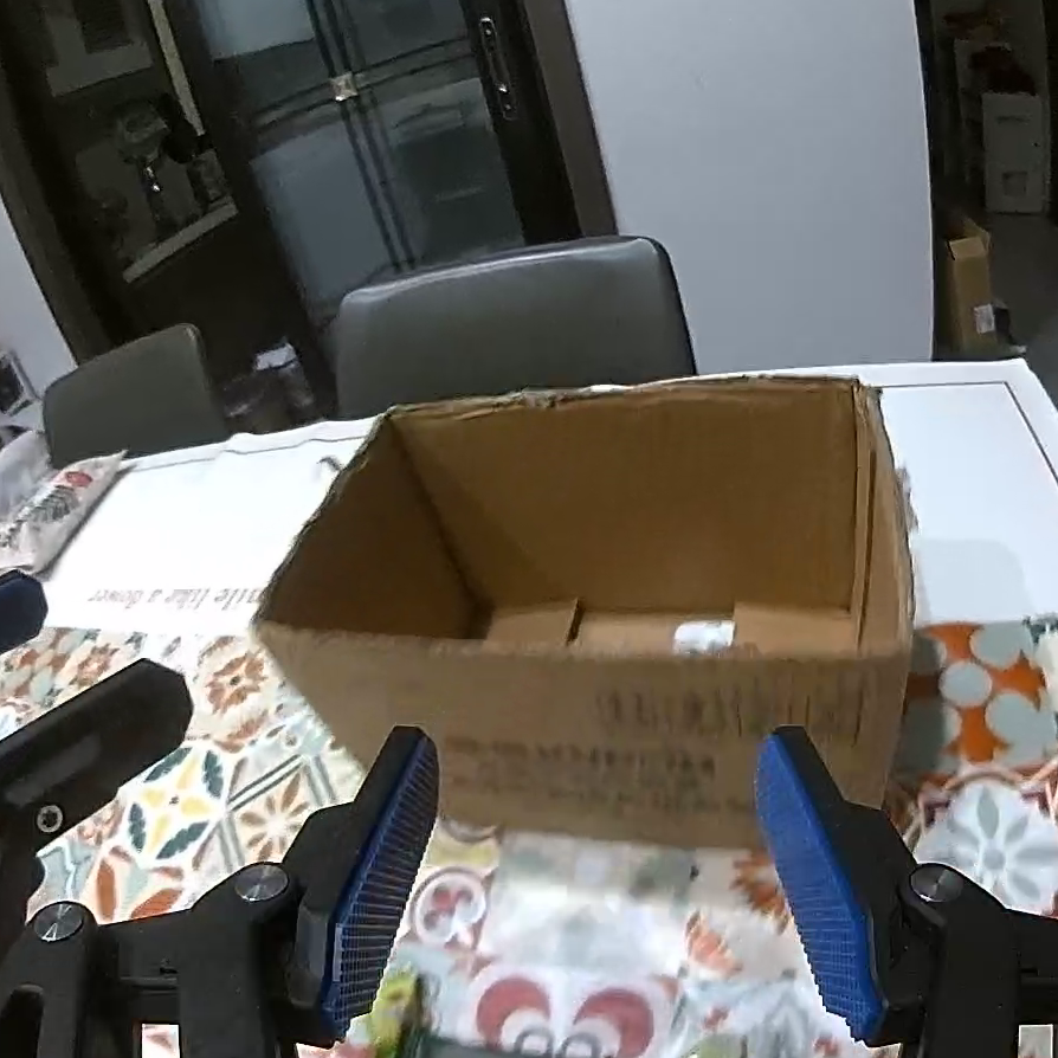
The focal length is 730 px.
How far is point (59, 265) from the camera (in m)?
1.498
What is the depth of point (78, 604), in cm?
58.3
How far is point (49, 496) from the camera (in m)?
0.675
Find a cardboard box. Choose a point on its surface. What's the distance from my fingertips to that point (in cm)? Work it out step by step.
Where the fingertips would meet: at (603, 746), depth ≈ 12.9 cm
Cardboard box: at (595, 592), depth ≈ 41.1 cm
Forward = object depth - fingertip depth = 41.1 - 12.9 = 28.2 cm
Right of the fingertips ≈ -0.2 cm
Down from the fingertips ≈ -1.0 cm
Distance = sqrt(forward^2 + right^2 + down^2) = sqrt(28.2^2 + (-0.2)^2 + (-1.0)^2) = 28.2 cm
